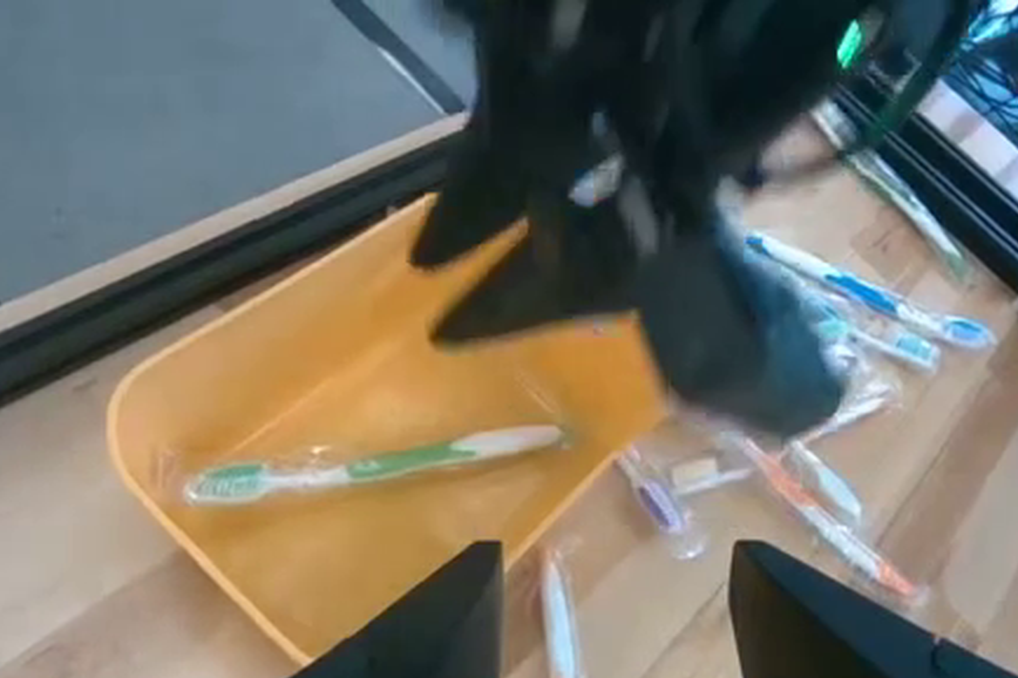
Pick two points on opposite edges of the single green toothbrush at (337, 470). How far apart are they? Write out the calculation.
Real size ≈ 17.2 cm
Edge pixels: (183, 490), (558, 442)
Size in pixels = √((558 - 183)² + (490 - 442)²) = 378 px
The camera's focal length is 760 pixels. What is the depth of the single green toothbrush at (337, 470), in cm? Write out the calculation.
Distance = focal length · real size / size in pixels = 760 · 17.2 / 378 = 34.6 cm
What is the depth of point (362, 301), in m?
0.349
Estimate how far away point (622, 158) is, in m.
0.187
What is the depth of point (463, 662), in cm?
7.6
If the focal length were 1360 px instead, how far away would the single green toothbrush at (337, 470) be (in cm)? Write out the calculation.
Distance = focal length · real size / size in pixels = 1360 · 17.2 / 378 = 61.9 cm
